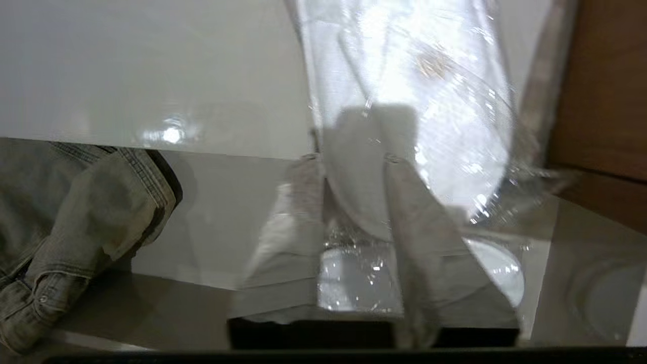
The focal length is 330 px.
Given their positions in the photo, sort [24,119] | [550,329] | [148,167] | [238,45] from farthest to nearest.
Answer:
[148,167], [550,329], [24,119], [238,45]

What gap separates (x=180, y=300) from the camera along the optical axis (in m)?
0.49

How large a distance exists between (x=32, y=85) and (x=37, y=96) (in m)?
0.01

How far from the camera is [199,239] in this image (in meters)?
0.51

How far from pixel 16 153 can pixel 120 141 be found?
35.3 centimetres

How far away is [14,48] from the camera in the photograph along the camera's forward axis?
0.934ft

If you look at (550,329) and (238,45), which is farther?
(550,329)

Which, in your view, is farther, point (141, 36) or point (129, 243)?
point (129, 243)

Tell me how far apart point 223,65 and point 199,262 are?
371 millimetres

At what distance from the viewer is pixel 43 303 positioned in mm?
385

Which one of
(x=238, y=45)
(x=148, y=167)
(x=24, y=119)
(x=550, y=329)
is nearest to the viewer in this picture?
(x=238, y=45)

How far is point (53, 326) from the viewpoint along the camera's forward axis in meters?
0.41

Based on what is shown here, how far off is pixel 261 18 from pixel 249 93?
54 mm

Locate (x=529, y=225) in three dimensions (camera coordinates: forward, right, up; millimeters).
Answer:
(408, 258, -52)

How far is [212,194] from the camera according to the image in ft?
1.62

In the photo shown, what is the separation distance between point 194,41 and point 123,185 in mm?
294

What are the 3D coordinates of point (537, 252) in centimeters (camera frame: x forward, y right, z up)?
(41.1, 27.0, -8.7)

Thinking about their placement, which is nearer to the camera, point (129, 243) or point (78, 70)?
point (78, 70)

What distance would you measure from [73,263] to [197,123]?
30.5 cm

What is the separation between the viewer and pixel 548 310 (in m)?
0.40

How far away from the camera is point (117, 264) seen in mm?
555

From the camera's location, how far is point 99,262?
440 millimetres

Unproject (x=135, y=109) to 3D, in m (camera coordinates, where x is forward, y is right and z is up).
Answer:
(0.267, -0.157, 0.062)
